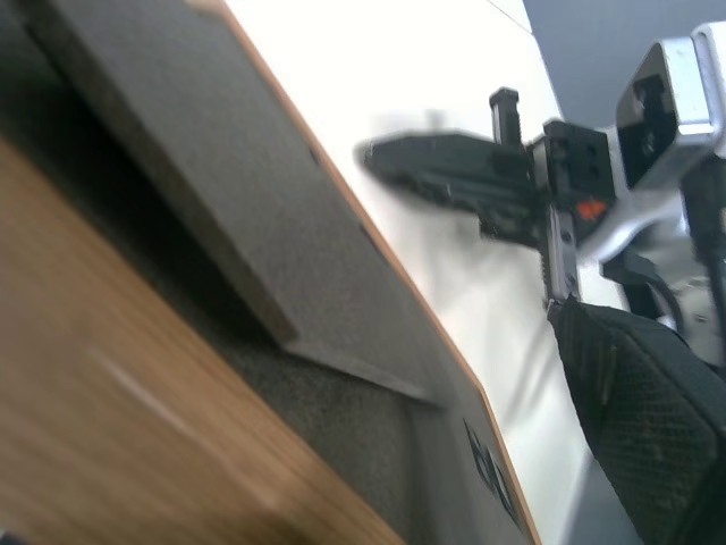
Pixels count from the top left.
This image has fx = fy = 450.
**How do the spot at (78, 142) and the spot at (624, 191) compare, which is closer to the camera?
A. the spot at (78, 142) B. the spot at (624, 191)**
A

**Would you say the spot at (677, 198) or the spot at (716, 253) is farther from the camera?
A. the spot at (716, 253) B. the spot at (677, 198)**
B

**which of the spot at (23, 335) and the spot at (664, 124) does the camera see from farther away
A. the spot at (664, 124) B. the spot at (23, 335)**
A

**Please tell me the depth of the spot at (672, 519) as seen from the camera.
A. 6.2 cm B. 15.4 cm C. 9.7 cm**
A

